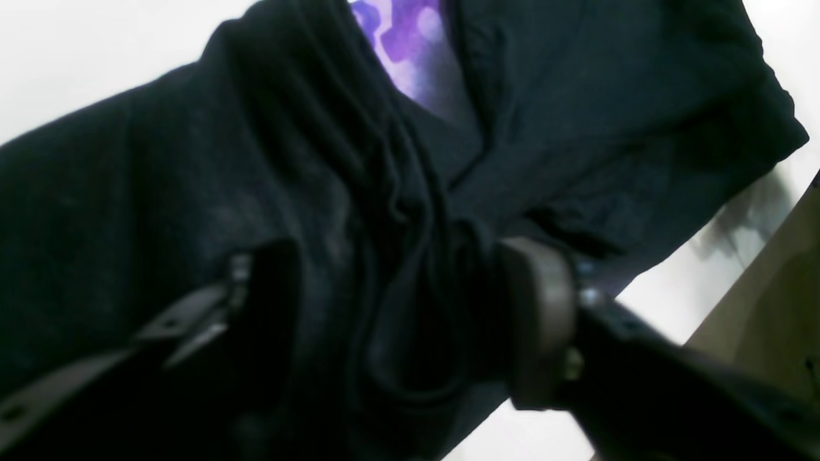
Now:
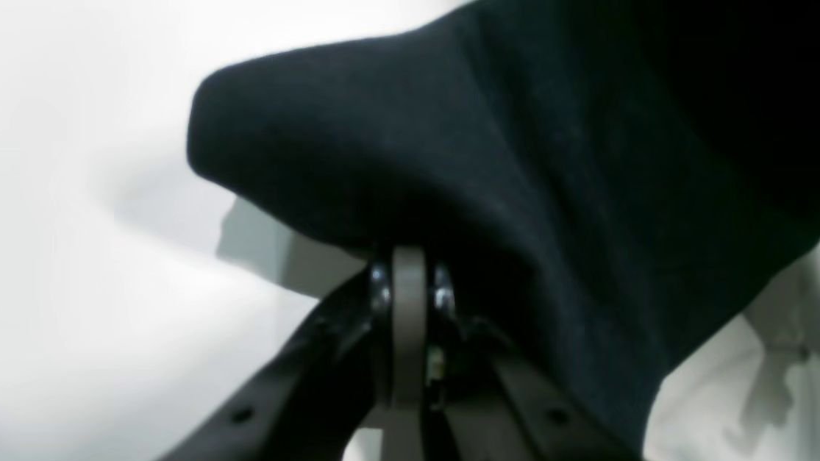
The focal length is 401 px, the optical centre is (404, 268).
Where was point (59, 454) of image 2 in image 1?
out of view
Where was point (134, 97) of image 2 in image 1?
out of view
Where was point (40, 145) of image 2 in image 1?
out of view
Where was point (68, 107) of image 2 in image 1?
out of view
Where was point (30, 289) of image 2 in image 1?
out of view
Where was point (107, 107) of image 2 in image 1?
out of view
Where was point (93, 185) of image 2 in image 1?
out of view
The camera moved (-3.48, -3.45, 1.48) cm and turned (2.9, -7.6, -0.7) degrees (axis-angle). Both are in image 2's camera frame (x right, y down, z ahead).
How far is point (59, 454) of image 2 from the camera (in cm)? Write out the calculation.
Match in image 1: out of view, so can't triangulate
Estimated depth ≈ 10.5 cm
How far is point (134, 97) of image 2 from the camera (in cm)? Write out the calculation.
Match in image 1: out of view, so can't triangulate
Estimated depth ≈ 12.3 cm
